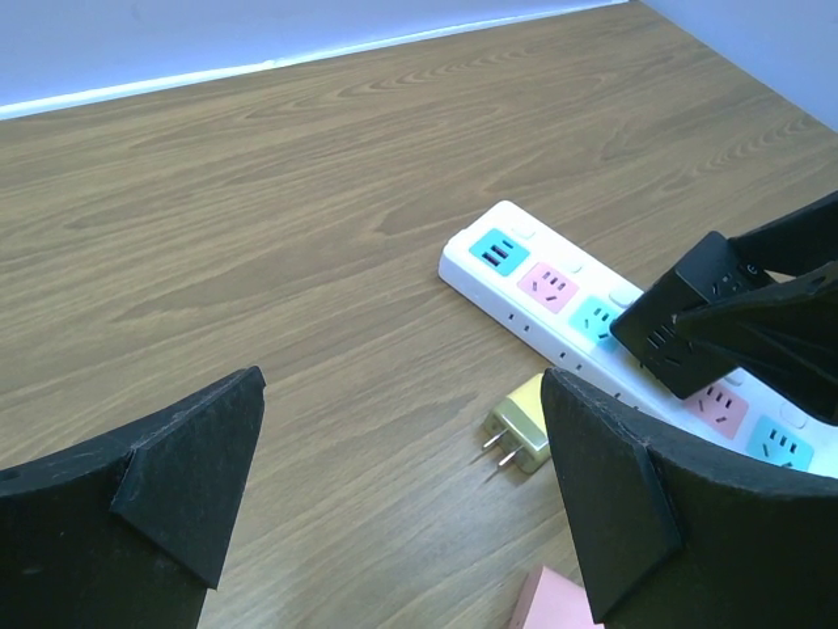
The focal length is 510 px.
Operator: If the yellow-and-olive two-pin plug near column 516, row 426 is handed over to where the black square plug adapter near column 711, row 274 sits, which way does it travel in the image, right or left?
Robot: right
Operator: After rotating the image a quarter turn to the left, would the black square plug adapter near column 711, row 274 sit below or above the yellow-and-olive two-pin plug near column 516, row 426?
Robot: above
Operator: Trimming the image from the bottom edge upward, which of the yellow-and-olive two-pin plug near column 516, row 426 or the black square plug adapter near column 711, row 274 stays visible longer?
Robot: the black square plug adapter
